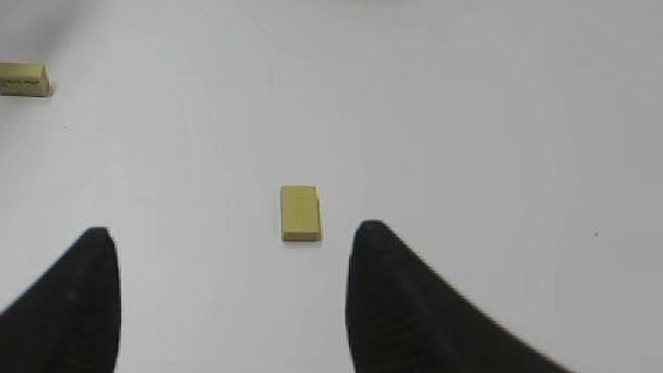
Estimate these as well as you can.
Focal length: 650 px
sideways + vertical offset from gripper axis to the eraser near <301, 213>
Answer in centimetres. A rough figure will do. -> right: 4 and down: 12
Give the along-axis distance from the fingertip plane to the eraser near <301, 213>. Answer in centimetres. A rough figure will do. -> 22
